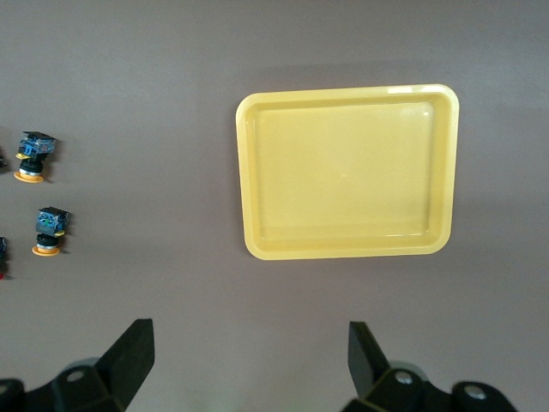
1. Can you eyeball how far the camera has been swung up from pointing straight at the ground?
13°
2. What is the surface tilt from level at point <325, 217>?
0°
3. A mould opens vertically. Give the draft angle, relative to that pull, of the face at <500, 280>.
90°
